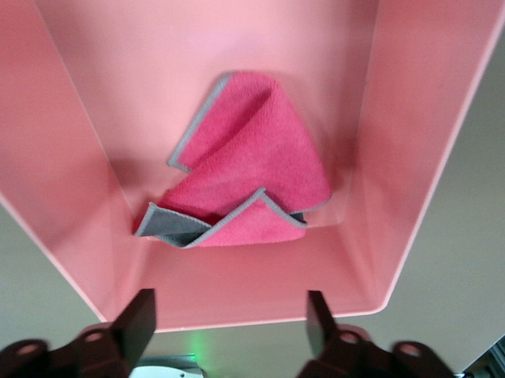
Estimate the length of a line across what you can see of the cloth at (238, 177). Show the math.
Physical size: about 14.0 cm
Endpoints: (179, 142), (303, 216)
Apparent size = sqrt((303 - 179)^2 + (216 - 142)^2) = 144 px
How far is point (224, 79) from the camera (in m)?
0.224
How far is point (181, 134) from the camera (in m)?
0.254
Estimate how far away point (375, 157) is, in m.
0.237
